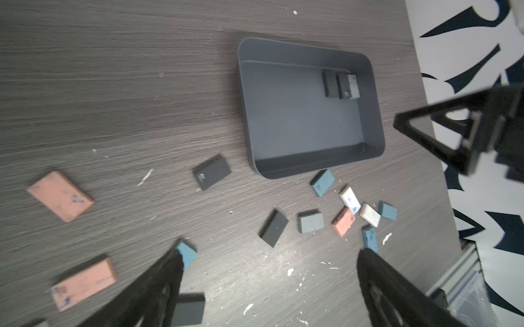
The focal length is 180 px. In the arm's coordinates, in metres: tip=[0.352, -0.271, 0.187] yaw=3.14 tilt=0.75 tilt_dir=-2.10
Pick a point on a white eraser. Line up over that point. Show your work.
White eraser: pixel (370, 215)
Spot straight below the gripper: (213, 217)
Error right in the image ≈ 0.301 m
Error up in the image ≈ -0.013 m
Image right, in the arm's axes = (cos(yaw), sin(yaw)) = (cos(3.14), sin(3.14)) = (-1.000, 0.002)
Image up, in the arm's axes = (-sin(yaw), cos(yaw)) = (-0.002, -1.000)
Move = error right * image right + error up * image up = 0.301 * (-1.000, 0.002) + (-0.013) * (-0.002, -1.000) = (-0.301, 0.014) m
Goal = tip + move = (0.352, -0.271) + (-0.301, 0.014) = (0.051, -0.257) m
Length of the move = sqrt((-0.301)^2 + 0.014^2) = 0.301 m
Already lined up (within 0.02 m)? 0.301 >= 0.02, so no
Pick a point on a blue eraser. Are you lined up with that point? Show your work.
Blue eraser: pixel (324, 178)
Spot straight below the gripper: (213, 217)
Error right in the image ≈ 0.186 m
Error up in the image ≈ 0.052 m
Image right, in the arm's axes = (cos(yaw), sin(yaw)) = (cos(3.14), sin(3.14)) = (-1.000, 0.002)
Image up, in the arm's axes = (-sin(yaw), cos(yaw)) = (-0.002, -1.000)
Move = error right * image right + error up * image up = 0.186 * (-1.000, 0.002) + 0.052 * (-0.002, -1.000) = (-0.186, -0.052) m
Goal = tip + move = (0.352, -0.271) + (-0.186, -0.052) = (0.166, -0.323) m
Length of the move = sqrt((-0.186)^2 + (-0.052)^2) = 0.193 m
Lined up (within 0.02 m)? 0.193 >= 0.02, so no
